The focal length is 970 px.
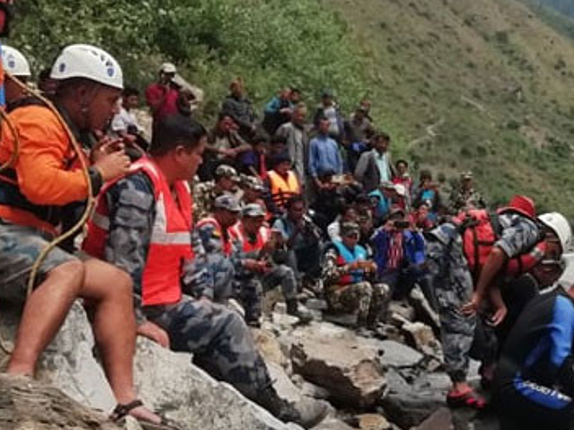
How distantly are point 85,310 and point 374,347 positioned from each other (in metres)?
5.70

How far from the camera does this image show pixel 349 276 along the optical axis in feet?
45.1

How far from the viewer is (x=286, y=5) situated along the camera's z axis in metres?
42.0

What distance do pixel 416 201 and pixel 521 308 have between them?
357 inches

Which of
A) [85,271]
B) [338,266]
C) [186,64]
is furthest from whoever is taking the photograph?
[186,64]

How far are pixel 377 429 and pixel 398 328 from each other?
4905mm

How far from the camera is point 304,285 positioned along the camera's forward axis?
48.1 ft

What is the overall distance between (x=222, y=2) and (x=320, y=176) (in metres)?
14.4

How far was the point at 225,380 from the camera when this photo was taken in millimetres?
6820

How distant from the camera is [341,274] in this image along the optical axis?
1383 cm

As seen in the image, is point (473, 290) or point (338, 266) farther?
point (338, 266)

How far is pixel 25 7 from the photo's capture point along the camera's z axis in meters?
19.1

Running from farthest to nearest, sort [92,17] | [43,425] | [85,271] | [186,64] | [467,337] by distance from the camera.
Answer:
[186,64], [92,17], [467,337], [85,271], [43,425]

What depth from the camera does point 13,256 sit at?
576cm

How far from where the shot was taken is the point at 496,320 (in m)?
9.87

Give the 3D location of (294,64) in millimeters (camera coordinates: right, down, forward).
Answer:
(293, -5399, 34759)

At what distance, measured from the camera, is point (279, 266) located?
510 inches

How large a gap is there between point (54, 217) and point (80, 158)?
2.08 ft

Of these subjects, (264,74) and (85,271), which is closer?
(85,271)

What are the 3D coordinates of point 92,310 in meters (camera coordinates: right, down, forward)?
(-1.09, 0.54, 5.69)

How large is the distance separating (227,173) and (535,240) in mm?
3792

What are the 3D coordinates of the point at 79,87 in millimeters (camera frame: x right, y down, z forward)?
(-1241, -775, 6001)

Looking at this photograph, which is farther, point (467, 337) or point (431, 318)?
point (431, 318)
